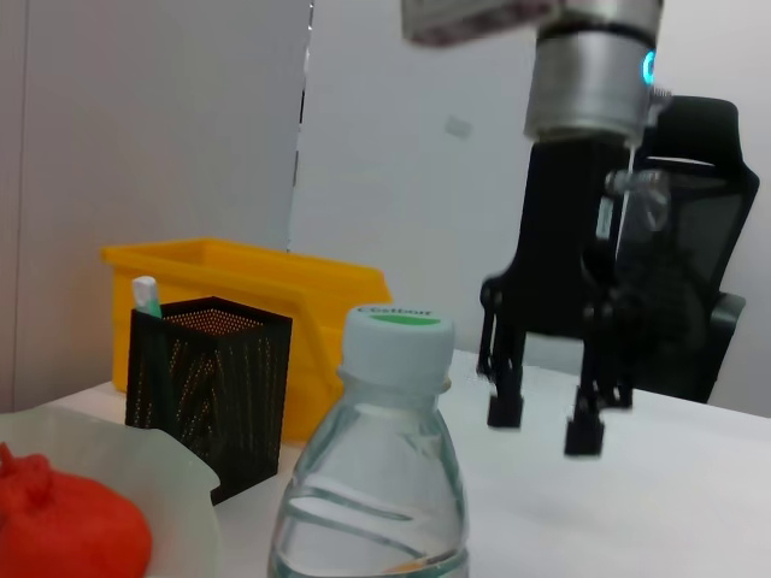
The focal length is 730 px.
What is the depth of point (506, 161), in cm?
85.6
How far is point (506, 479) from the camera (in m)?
0.531
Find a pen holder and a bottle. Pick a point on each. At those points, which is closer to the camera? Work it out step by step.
Pen holder: at (207, 364), depth ≈ 42.1 cm
Bottle: at (374, 506), depth ≈ 19.6 cm
Comparison: 19.6 < 42.1
Closer: bottle
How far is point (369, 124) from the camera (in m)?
0.890
